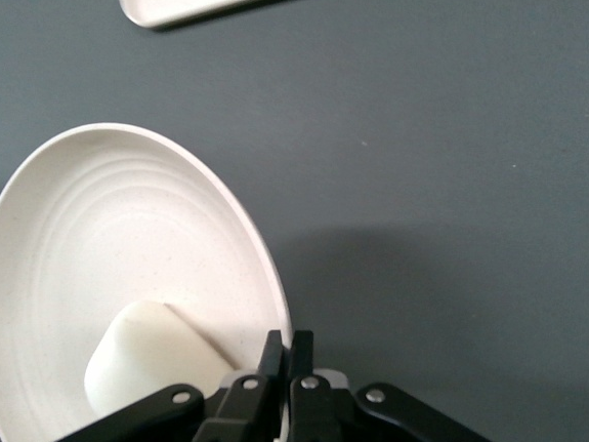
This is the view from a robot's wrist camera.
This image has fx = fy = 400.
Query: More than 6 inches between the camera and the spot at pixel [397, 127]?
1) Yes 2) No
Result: 1) Yes
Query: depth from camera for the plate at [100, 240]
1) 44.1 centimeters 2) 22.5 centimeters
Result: 2) 22.5 centimeters
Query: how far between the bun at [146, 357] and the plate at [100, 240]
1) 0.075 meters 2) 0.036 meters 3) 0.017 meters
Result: 1) 0.075 meters
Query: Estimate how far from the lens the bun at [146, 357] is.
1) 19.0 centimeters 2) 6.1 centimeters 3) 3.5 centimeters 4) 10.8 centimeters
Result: 1) 19.0 centimeters
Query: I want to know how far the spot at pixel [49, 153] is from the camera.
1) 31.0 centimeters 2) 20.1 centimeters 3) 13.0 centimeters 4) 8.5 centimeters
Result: 2) 20.1 centimeters
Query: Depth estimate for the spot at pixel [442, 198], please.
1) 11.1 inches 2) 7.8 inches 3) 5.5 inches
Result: 1) 11.1 inches
